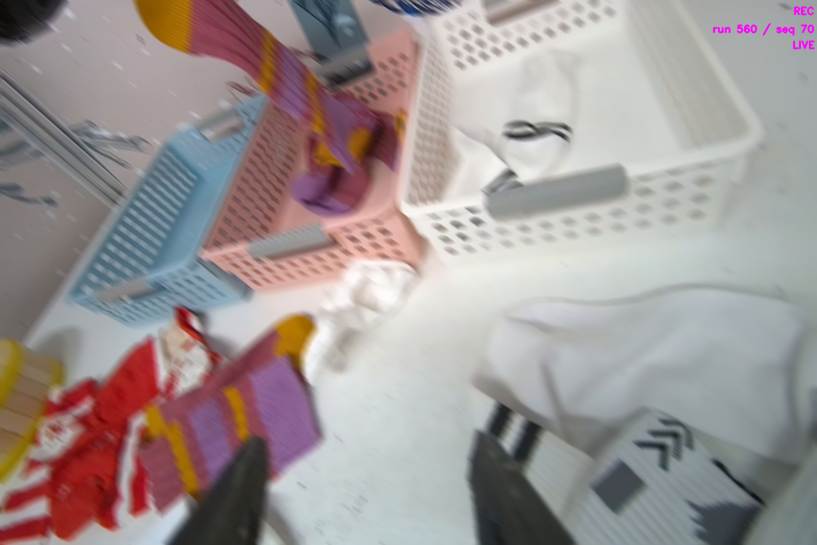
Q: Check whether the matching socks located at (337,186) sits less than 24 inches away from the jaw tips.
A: yes
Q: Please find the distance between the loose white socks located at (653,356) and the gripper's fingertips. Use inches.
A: about 8.5 inches
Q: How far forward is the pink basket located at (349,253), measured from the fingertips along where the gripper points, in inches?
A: about 9.8 inches
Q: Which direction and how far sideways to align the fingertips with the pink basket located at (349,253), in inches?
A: 0.7 inches left
